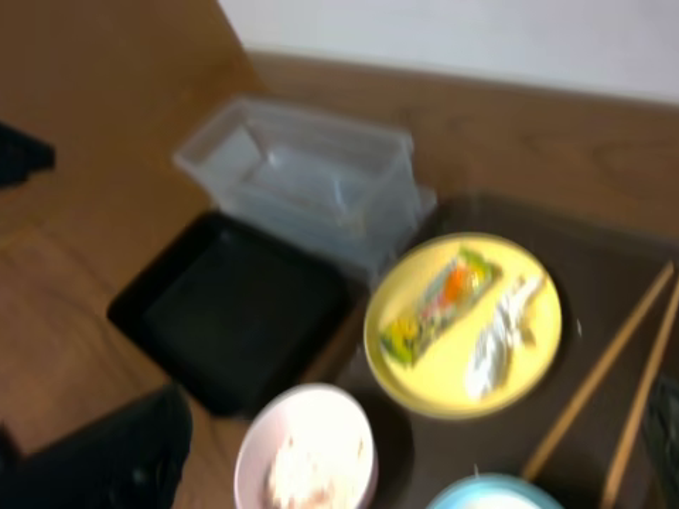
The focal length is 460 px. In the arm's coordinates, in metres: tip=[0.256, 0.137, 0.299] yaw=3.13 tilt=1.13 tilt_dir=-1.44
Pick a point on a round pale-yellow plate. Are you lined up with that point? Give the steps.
Round pale-yellow plate: at (426, 386)
Spot straight below the gripper: below the picture
Gap right in the picture ~ -0.074 m
Gap up in the picture ~ 0.135 m
Picture right, in the arm's axes = (cos(yaw), sin(yaw)) = (cos(3.13), sin(3.13)) = (-1.000, 0.012)
Picture up, in the arm's axes = (-sin(yaw), cos(yaw)) = (-0.012, -1.000)
Move = gap right * picture right + gap up * picture up = -0.074 * (-1.000, 0.012) + 0.135 * (-0.012, -1.000) = (0.072, -0.136) m
Target = tip + move = (0.256, 0.137) + (0.072, -0.136) = (0.328, 0.001) m
Distance to move = sqrt(0.072**2 + (-0.136)**2) = 0.154 m
Lined up (within 0.02 m)? 0.154 >= 0.02, so no
